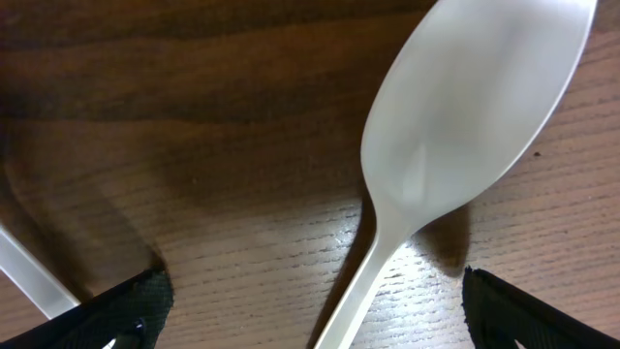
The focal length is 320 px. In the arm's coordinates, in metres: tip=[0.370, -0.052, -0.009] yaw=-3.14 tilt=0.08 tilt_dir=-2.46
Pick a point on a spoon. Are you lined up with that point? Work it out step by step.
Spoon: pixel (475, 85)
Spot straight below the gripper: (309, 280)
Error right in the picture ≈ 0.037 m
Error up in the picture ≈ 0.059 m
Picture right, in the arm's axes = (cos(yaw), sin(yaw)) = (cos(-3.14), sin(-3.14)) = (-1.000, -0.002)
Picture up, in the arm's axes = (-sin(yaw), cos(yaw)) = (0.002, -1.000)
Move = error right * picture right + error up * picture up = 0.037 * (-1.000, -0.002) + 0.059 * (0.002, -1.000) = (-0.037, -0.059) m
Target = tip + move = (0.370, -0.052) + (-0.037, -0.059) = (0.333, -0.111) m
Distance to move = sqrt((-0.037)^2 + (-0.059)^2) = 0.070 m
Lined up (within 0.02 m)? 0.070 >= 0.02, so no
